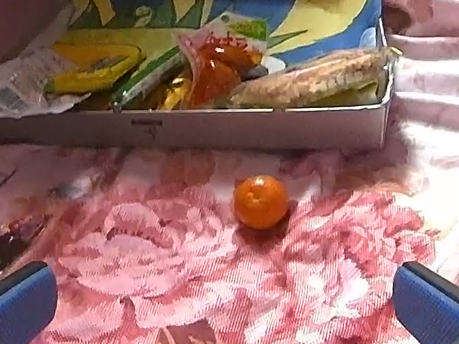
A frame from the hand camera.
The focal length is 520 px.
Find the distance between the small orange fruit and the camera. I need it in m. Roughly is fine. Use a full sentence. In this image, the depth of the small orange fruit is roughly 0.32 m.
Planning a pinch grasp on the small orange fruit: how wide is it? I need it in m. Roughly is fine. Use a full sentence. To grasp the small orange fruit, the gripper must open about 0.03 m.
